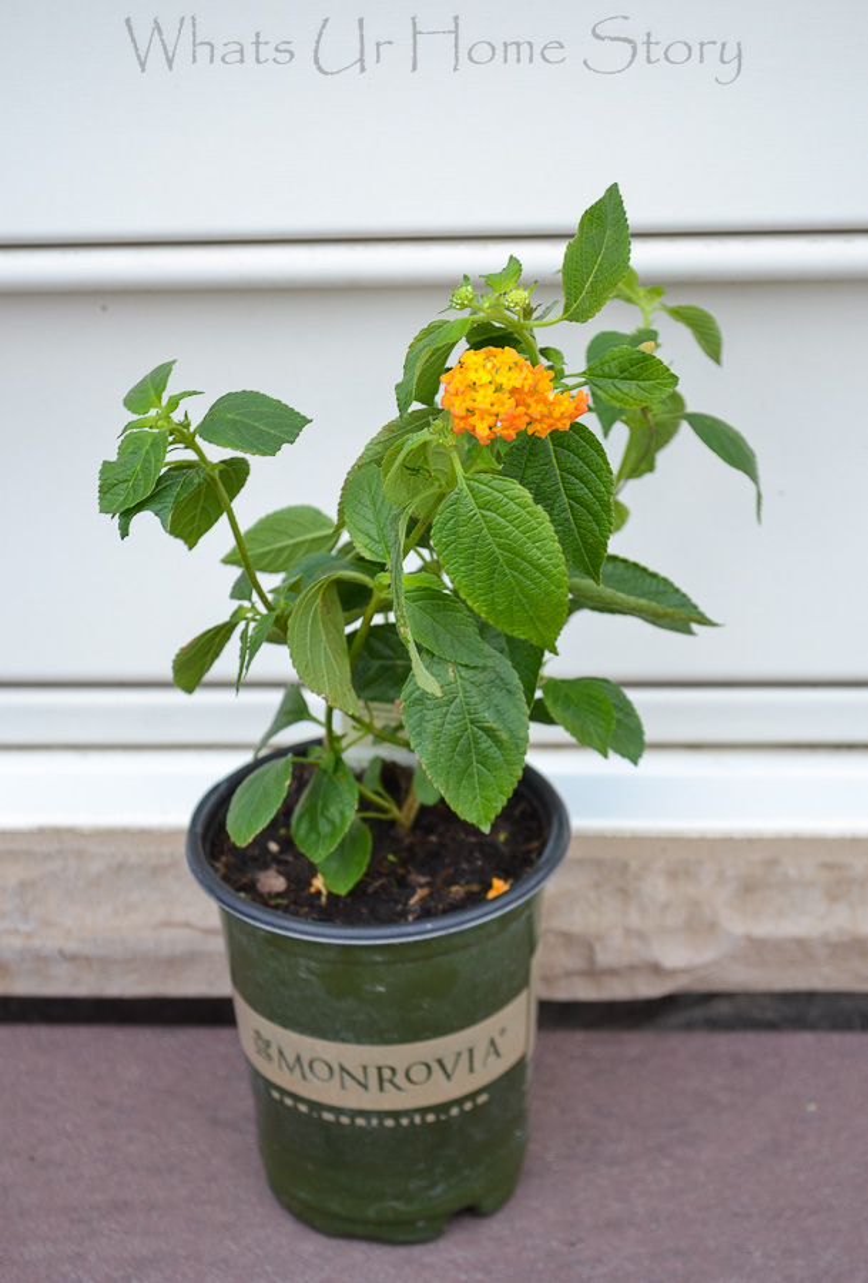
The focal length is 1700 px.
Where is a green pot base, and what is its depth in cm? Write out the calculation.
Location: (394, 1228)
Opposite edges: (297, 1219), (510, 1196)
Span in the image = √((510 - 297)² + (1219 - 1196)²) = 214 px
Physical span ≈ 7.8 cm
Depth = focal length × physical span / span in the image = 1700 × 7.8 / 214 = 62.0 cm
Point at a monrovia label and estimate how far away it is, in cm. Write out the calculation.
Location: (386, 1061)
Opposite edges: (252, 1064), (526, 1052)
Span in the image = √((526 - 252)² + (1064 - 1052)²) = 274 px
Physical span ≈ 9.4 cm
Depth = focal length × physical span / span in the image = 1700 × 9.4 / 274 = 58.3 cm
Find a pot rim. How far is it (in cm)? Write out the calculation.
Location: (381, 931)
Opposite edges: (190, 868), (552, 871)
Span in the image = √((552 - 190)² + (871 - 868)²) = 362 px
Physical span ≈ 12.2 cm
Depth = focal length × physical span / span in the image = 1700 × 12.2 / 362 = 57.3 cm
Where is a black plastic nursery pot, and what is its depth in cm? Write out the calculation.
Location: (388, 1045)
Opposite edges: (302, 746), (409, 1242)
Span in the image = √((409 - 302)² + (1242 - 746)²) = 507 px
Physical span ≈ 17.6 cm
Depth = focal length × physical span / span in the image = 1700 × 17.6 / 507 = 59.0 cm
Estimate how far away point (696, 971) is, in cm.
72.1
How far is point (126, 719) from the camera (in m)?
0.725
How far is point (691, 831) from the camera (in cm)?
71.0
